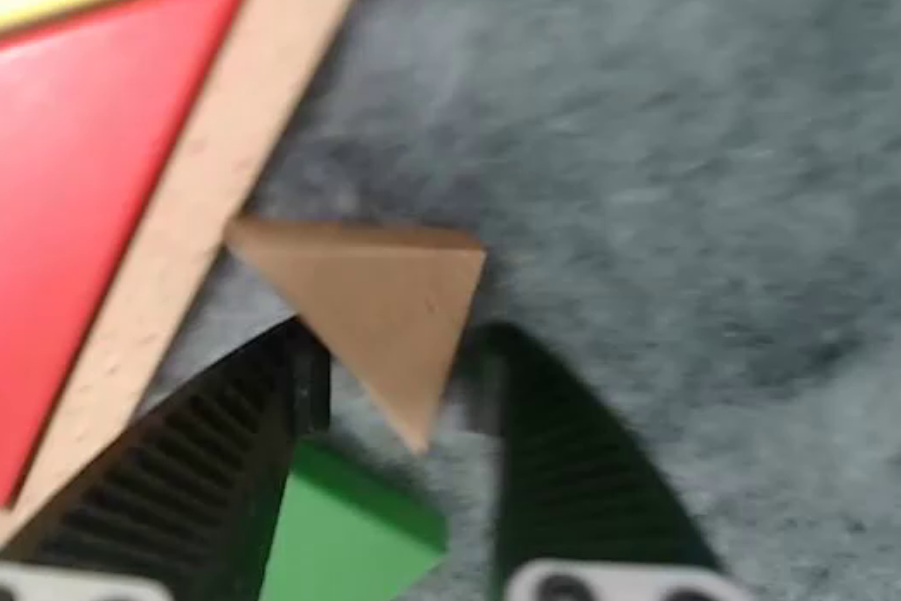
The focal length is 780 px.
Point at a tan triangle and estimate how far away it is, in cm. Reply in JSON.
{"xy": [370, 292], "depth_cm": 10.7}
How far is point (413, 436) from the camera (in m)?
0.121
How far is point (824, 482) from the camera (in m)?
0.130
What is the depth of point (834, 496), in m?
0.131
